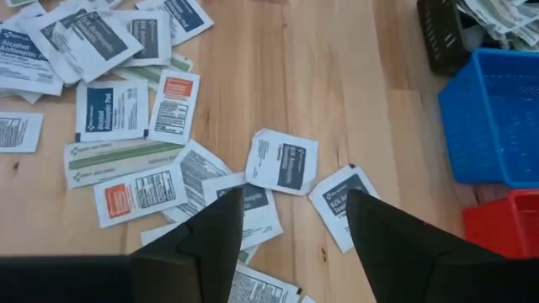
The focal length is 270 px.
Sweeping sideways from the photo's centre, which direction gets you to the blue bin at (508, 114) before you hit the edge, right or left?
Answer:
right
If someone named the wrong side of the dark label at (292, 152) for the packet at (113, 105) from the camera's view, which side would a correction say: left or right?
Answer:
left
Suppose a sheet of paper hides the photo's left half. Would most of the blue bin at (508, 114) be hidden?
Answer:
no
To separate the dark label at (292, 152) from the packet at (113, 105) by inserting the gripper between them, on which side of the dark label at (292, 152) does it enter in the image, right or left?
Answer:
left
